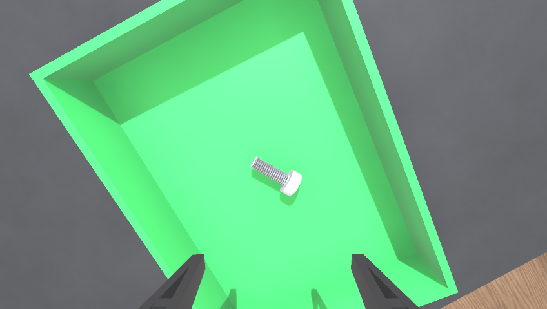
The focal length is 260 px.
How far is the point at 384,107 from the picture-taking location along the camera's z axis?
0.152 m

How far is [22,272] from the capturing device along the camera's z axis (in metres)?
0.232

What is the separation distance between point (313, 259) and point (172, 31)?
0.681ft

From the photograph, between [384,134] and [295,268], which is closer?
[384,134]

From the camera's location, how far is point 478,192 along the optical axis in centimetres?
21.4

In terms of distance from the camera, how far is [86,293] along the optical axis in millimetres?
237

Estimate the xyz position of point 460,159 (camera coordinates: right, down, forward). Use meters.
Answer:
(0.150, 0.004, 0.207)

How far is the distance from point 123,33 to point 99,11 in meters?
0.065

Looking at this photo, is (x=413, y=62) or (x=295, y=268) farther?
(x=295, y=268)

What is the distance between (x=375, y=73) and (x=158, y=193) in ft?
0.578

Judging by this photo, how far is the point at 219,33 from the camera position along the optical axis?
18.1 cm

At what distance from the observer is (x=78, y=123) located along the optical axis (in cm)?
15.8

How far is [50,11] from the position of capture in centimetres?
18.0

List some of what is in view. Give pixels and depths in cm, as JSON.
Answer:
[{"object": "tray", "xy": [235, 103], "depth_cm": 19.3}, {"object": "bolt", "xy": [284, 179], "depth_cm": 19.5}]

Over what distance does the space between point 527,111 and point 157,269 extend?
32.8cm

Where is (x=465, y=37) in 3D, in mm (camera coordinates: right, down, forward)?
(137, -84, 185)

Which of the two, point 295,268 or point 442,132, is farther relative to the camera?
point 295,268

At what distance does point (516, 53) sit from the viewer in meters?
0.188
